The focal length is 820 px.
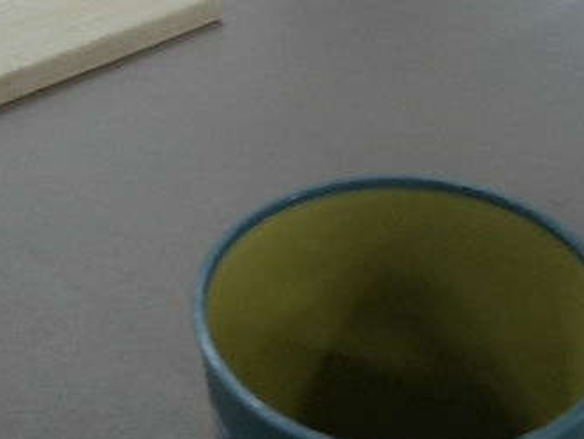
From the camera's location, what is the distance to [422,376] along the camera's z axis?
21.7 centimetres

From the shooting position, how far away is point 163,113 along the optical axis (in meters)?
0.43

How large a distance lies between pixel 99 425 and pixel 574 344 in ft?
0.50

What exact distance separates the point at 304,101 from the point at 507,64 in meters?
0.12

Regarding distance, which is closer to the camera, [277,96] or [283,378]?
[283,378]

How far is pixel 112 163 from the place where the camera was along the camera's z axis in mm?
392

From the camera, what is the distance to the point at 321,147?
0.40 metres

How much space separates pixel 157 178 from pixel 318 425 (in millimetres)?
187

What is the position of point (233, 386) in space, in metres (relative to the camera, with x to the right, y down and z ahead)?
(-0.010, 0.029, 0.141)

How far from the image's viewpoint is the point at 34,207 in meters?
0.36

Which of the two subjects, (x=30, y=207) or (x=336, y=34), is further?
(x=336, y=34)

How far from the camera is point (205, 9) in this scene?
0.52 metres

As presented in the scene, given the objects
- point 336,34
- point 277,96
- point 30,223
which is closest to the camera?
point 30,223

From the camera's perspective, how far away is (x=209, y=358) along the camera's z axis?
14.6 centimetres

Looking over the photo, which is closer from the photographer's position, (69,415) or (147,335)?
(69,415)

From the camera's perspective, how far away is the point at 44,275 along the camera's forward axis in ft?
1.06

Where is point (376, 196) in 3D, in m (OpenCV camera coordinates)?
(0.020, -0.005, 0.194)

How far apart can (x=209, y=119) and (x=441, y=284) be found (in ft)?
0.81

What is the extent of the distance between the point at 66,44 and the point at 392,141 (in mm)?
201

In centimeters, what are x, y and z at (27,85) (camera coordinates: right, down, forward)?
(-14.7, -7.5, 45.0)

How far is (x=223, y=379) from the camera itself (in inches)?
5.60

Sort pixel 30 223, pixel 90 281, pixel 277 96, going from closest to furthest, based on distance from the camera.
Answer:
pixel 90 281, pixel 30 223, pixel 277 96

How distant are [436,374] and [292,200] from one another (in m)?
0.06
